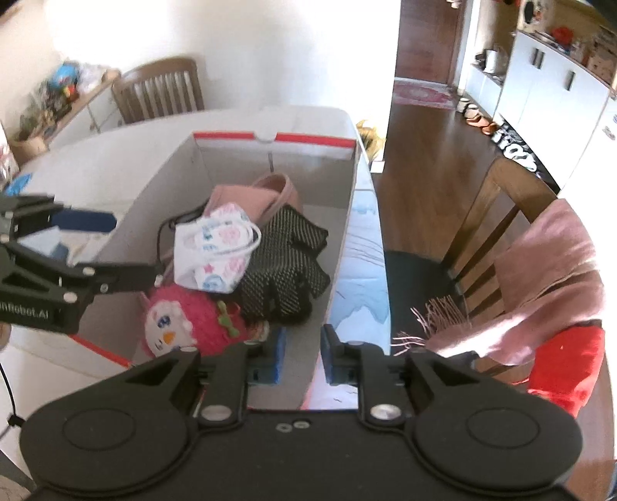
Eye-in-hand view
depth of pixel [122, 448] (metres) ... 0.038
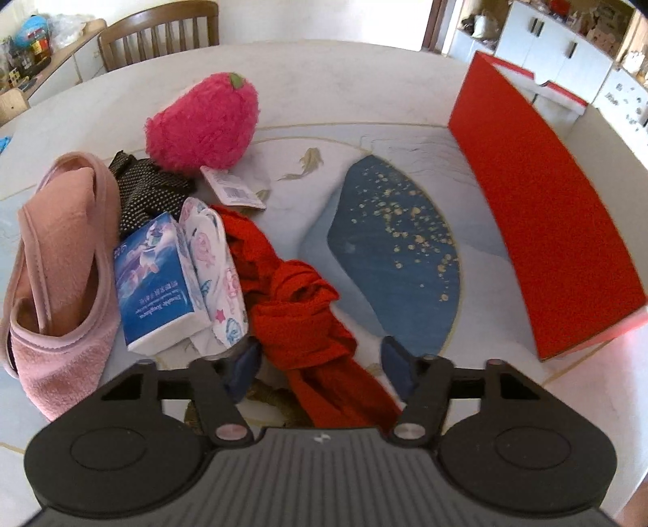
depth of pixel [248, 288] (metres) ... 0.178
